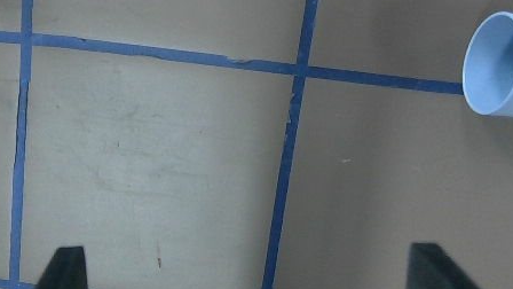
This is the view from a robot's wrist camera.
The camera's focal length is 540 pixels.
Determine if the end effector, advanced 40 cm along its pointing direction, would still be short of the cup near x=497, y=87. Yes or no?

no

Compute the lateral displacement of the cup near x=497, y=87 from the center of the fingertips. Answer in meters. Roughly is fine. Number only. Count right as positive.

0.21

